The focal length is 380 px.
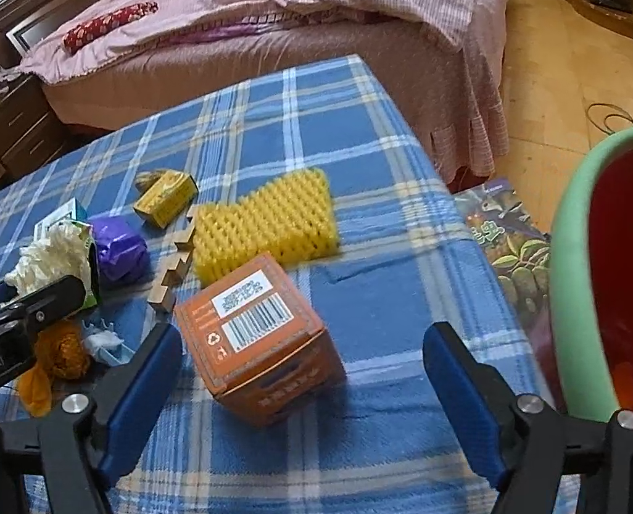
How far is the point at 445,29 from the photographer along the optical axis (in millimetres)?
565

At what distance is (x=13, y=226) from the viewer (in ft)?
1.043

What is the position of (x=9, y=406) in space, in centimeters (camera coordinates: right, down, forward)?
(-20.4, 10.7, 17.9)

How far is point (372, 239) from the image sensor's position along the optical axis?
0.200 metres

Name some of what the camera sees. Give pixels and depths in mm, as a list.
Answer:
- purple bag (120, 249): 208 mm
- orange cardboard box (256, 335): 122 mm

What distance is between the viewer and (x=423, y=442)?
131 millimetres

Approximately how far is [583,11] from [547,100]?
125.7 centimetres

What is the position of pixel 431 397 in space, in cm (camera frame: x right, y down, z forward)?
(4.7, 5.7, 14.2)

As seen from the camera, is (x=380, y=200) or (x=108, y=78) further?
(x=108, y=78)

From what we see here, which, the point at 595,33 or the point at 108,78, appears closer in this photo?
the point at 108,78

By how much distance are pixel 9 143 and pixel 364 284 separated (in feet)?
6.371

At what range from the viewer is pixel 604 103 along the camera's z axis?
103.1 centimetres

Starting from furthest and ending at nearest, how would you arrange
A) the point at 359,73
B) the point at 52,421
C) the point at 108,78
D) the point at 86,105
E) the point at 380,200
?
the point at 86,105, the point at 108,78, the point at 359,73, the point at 380,200, the point at 52,421

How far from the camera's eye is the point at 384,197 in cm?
21.6

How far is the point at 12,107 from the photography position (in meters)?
1.257

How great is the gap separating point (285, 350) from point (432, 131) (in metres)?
0.711

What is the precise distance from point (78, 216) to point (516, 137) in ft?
3.827

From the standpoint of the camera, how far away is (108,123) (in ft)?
4.303
